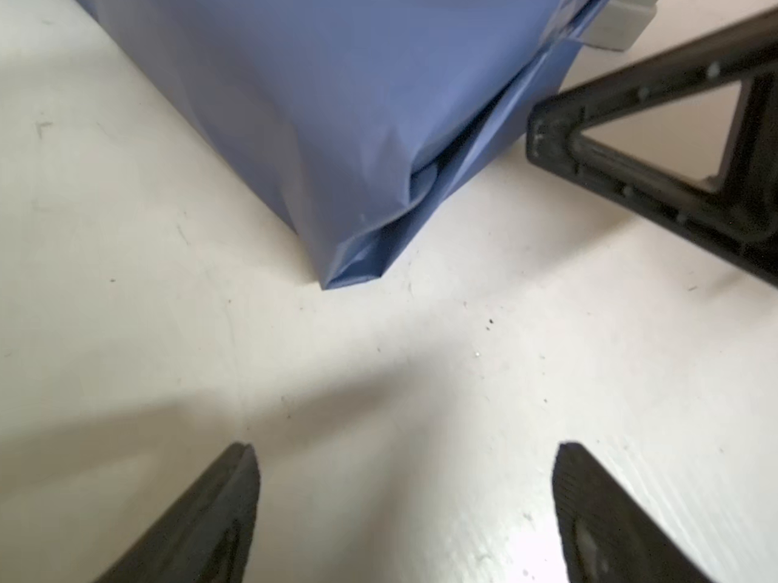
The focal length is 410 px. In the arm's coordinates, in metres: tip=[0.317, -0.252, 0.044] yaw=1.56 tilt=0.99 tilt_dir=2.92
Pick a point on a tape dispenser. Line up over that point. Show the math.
Tape dispenser: pixel (629, 7)
Spot straight below the gripper: (373, 468)
Gap right in the image: about 0.124 m
Gap up in the image: about 0.202 m
Image right, in the arm's axes = (cos(yaw), sin(yaw)) = (cos(1.56), sin(1.56)) = (0.011, 1.000)
Image up, in the arm's axes = (-sin(yaw), cos(yaw)) = (-1.000, 0.011)
Move = gap right * image right + gap up * image up = 0.124 * (0.011, 1.000) + 0.202 * (-1.000, 0.011) = (-0.201, 0.126) m
Target = tip + move = (0.317, -0.252) + (-0.201, 0.126) = (0.116, -0.126) m
Length of the move = sqrt((-0.201)^2 + 0.126^2) = 0.237 m
Lined up before moving (within 0.02 m)? 0.237 >= 0.02, so no
